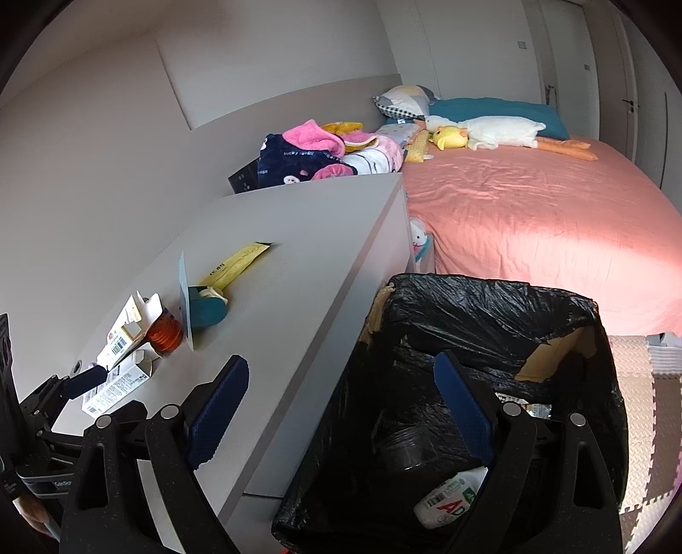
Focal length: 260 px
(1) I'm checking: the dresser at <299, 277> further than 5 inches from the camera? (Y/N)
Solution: Y
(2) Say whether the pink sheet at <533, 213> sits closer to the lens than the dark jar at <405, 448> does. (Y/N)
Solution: N
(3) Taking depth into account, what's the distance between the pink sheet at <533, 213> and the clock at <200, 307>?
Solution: Approximately 94.5 centimetres
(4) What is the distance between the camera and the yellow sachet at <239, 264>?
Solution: Approximately 31.9 centimetres
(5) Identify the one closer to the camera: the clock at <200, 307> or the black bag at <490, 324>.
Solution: The clock
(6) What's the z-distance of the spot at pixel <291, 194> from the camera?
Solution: Approximately 48.2 centimetres
